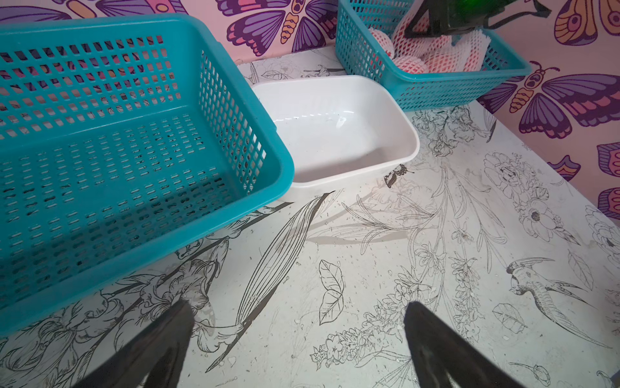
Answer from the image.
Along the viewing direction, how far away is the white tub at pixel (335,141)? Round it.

0.37 m

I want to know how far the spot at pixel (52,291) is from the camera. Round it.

0.12 m

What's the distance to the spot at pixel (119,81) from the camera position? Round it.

0.27 m

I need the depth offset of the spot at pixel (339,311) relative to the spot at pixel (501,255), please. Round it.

-0.08 m

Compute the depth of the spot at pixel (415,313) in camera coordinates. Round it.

0.09 m

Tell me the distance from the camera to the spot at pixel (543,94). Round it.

0.48 m

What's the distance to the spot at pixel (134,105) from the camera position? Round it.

0.29 m

